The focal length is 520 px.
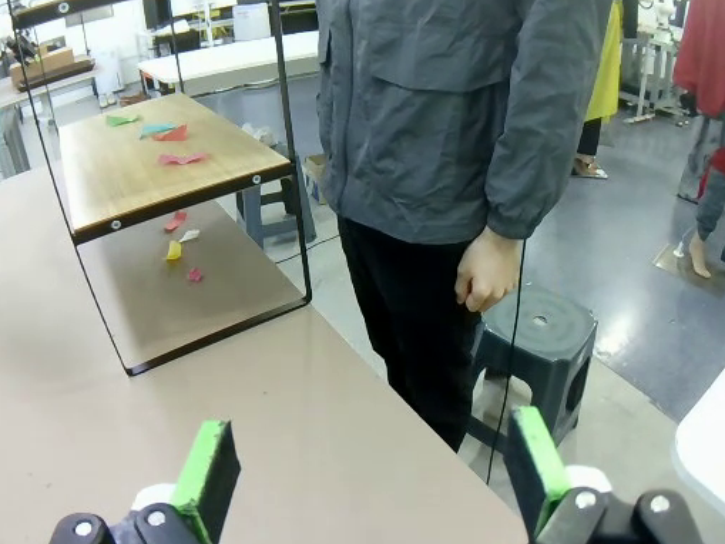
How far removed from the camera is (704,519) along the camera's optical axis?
1041 mm

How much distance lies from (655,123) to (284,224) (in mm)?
3291

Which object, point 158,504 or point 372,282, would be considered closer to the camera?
point 158,504

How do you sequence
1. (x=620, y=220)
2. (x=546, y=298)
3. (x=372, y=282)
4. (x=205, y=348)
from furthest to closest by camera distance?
(x=620, y=220)
(x=546, y=298)
(x=372, y=282)
(x=205, y=348)

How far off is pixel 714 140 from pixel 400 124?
8.257ft

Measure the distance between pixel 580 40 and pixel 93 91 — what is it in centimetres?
582.3

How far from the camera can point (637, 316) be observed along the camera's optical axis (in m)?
1.740

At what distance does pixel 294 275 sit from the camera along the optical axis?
212.8 cm

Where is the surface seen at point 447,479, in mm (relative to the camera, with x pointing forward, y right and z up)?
(362, 65, -156)

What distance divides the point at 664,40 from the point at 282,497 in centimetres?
431.1

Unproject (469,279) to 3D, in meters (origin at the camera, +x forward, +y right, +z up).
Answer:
(0.631, 0.133, -0.010)

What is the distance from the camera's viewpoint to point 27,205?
0.815 m

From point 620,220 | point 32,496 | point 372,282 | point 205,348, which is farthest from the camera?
point 620,220

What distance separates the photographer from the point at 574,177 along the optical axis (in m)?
2.775

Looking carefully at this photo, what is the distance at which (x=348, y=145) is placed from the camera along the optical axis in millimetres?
702

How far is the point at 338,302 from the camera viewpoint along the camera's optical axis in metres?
1.936

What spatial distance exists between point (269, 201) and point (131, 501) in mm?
2091

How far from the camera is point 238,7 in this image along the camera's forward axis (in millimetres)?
4793

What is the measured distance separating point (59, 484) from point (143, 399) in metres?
0.115

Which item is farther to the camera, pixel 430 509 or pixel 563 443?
pixel 563 443

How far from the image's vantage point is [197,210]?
0.747 m

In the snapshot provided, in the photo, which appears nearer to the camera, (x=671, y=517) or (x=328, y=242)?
(x=671, y=517)

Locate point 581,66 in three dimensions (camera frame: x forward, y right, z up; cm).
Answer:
(47.3, 22.9, 21.5)
